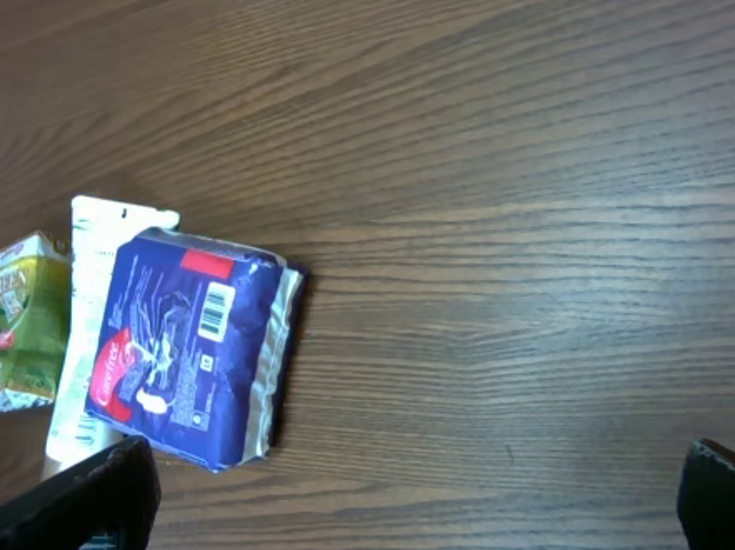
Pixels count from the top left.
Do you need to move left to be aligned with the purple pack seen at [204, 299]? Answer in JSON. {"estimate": true}
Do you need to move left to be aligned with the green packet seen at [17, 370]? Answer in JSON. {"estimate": true}
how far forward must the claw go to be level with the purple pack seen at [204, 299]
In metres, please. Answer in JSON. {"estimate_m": 0.211}
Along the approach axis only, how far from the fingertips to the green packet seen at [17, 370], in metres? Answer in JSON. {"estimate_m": 0.246}
